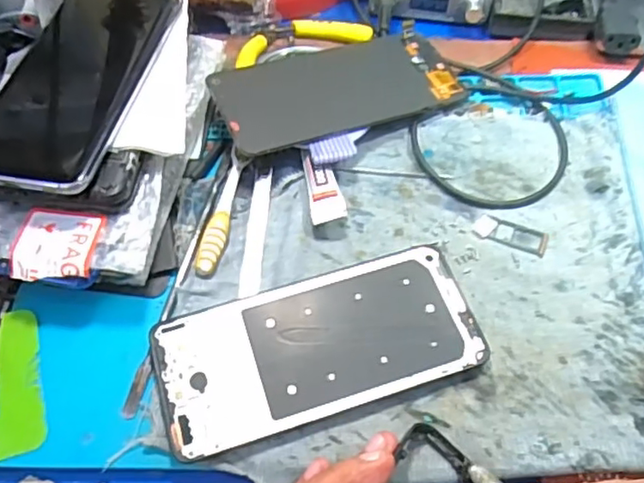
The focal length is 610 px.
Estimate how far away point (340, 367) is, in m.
0.299
